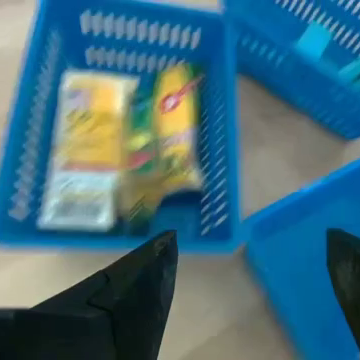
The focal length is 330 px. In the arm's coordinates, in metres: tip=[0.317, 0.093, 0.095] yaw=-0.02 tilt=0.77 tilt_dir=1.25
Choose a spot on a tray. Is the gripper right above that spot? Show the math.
Tray: at (28, 150)
Going straight down, the gripper lands at: (190, 275)
Offset right in the picture: about -0.094 m
Offset up in the picture: about 0.056 m
Picture right, in the arm's axes = (cos(yaw), sin(yaw)) = (cos(-0.02), sin(-0.02)) = (1.000, -0.020)
Picture up, in the arm's axes = (-sin(yaw), cos(yaw)) = (0.020, 1.000)
Move = offset right * picture right + offset up * picture up = -0.094 * (1.000, -0.020) + 0.056 * (0.020, 1.000) = (-0.093, 0.058) m
New position = tip + move = (0.317, 0.093) + (-0.093, 0.058) = (0.224, 0.151) m
Length of the move = sqrt((-0.093)^2 + 0.058^2) = 0.110 m
Lined up (within 0.02 m)? 0.110 >= 0.02, so no
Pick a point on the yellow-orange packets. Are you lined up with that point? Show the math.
Yellow-orange packets: at (117, 140)
Going straight down, the gripper lands at: (190, 275)
Offset right in the picture: about -0.051 m
Offset up in the picture: about 0.073 m
Picture right, in the arm's axes = (cos(yaw), sin(yaw)) = (cos(-0.02), sin(-0.02)) = (1.000, -0.020)
Picture up, in the arm's axes = (-sin(yaw), cos(yaw)) = (0.020, 1.000)
Move = offset right * picture right + offset up * picture up = -0.051 * (1.000, -0.020) + 0.073 * (0.020, 1.000) = (-0.050, 0.074) m
New position = tip + move = (0.317, 0.093) + (-0.050, 0.074) = (0.267, 0.167) m
Length of the move = sqrt((-0.050)^2 + 0.074^2) = 0.089 m
Lined up (within 0.02 m)? 0.089 >= 0.02, so no
